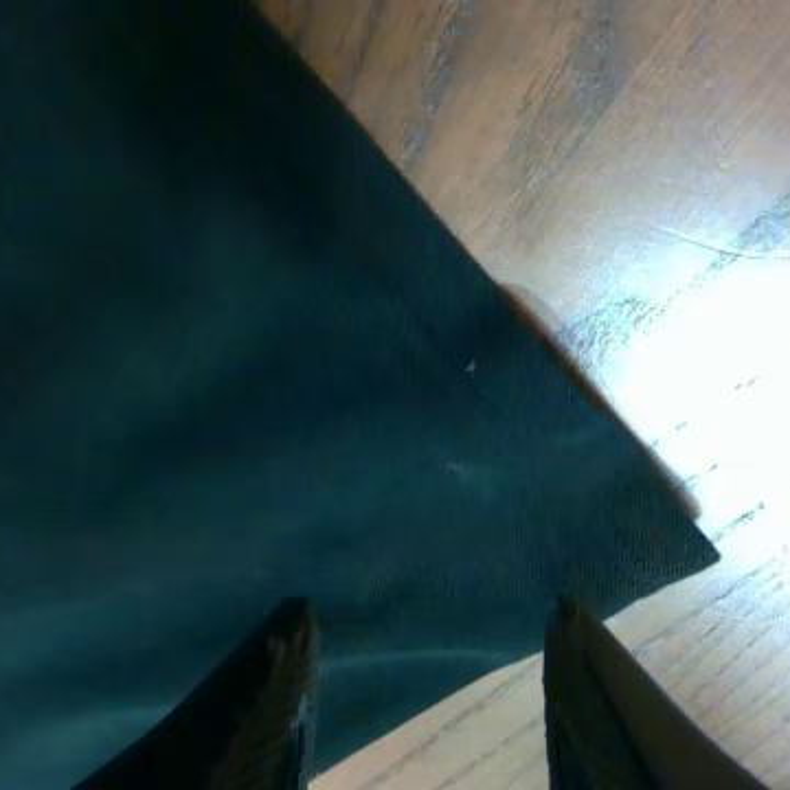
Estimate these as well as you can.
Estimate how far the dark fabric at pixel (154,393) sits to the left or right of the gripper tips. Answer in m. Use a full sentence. The side-to-side move that centers the gripper on the dark fabric at pixel (154,393) is 0.059 m left.
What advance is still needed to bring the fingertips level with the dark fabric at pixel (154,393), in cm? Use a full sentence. Counting only the direction the gripper points, the dark fabric at pixel (154,393) is ahead of the jaw tips by 6.5 cm.
